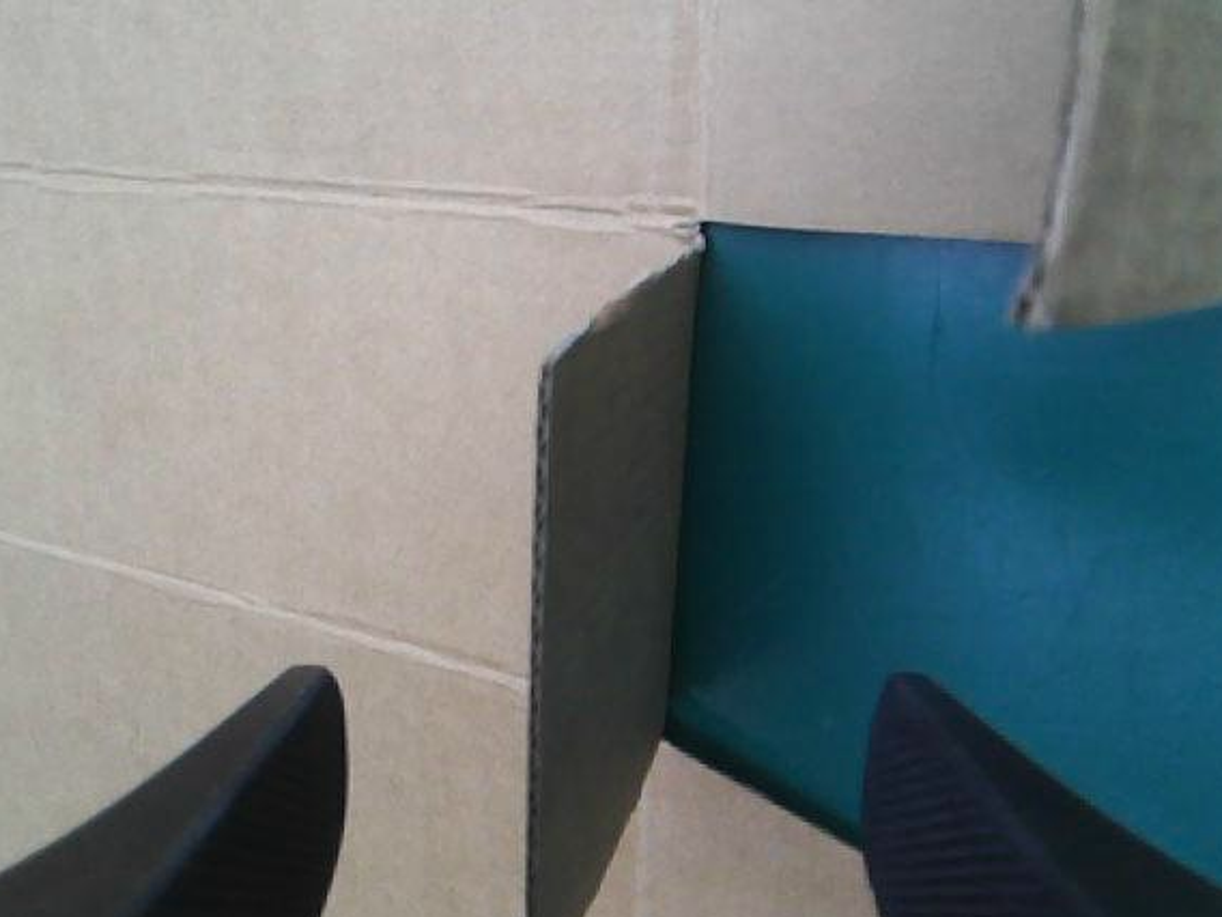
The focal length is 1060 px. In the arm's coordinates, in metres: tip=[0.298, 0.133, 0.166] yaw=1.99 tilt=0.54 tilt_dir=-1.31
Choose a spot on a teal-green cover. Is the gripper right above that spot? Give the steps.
Teal-green cover: at (956, 496)
Where the gripper would land: (833, 541)
Error right in the picture ~ 0.020 m
Error up in the picture ~ 0.012 m
Picture right, in the arm's axes = (cos(yaw), sin(yaw)) = (cos(1.99), sin(1.99)) = (-0.407, 0.913)
Picture up, in the arm's axes = (-sin(yaw), cos(yaw)) = (-0.913, -0.407)
Move = error right * picture right + error up * picture up = 0.020 * (-0.407, 0.913) + 0.012 * (-0.913, -0.407) = (-0.019, 0.013) m
Target = tip + move = (0.298, 0.133) + (-0.019, 0.013) = (0.279, 0.146) m
Distance to move = sqrt((-0.019)**2 + 0.013**2) = 0.023 m
Lined up (within 0.02 m)? 0.023 >= 0.02, so no
